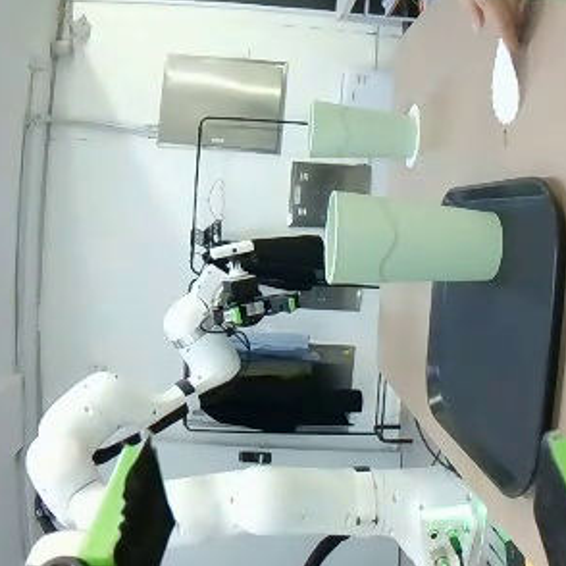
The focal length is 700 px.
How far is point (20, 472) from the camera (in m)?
3.949
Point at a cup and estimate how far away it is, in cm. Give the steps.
Pixel: (382, 241)
Edge pixels: (326, 238), (501, 238)
Apparent span = 501 - 326 = 175 px
Actual span ≈ 16.4 cm
Distance = focal length * actual span / apparent span = 700 * 16.4 / 175 = 65.6 cm
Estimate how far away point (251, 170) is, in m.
4.387
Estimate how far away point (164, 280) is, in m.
4.341
